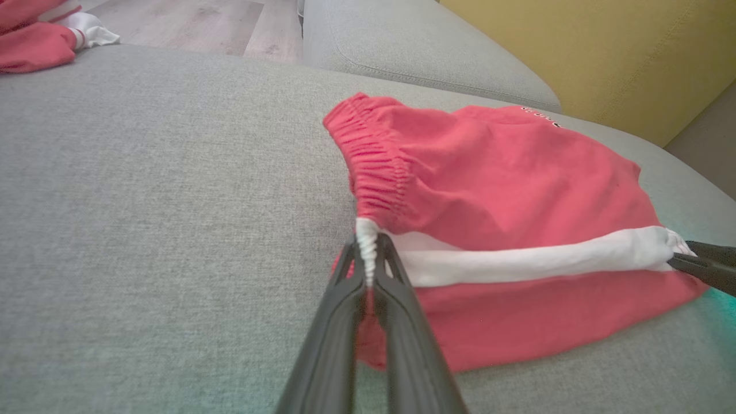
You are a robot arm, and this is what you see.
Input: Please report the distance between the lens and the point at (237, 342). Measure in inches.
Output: 4.4 inches or so.
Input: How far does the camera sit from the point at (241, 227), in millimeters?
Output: Somewhere near 143 millimeters.
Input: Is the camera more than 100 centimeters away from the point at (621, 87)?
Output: Nope
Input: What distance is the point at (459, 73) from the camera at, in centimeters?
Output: Its depth is about 54.4 centimeters.
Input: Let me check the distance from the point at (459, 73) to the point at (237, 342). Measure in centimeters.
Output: That's roughly 59.3 centimeters.
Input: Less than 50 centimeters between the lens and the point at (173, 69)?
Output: Yep
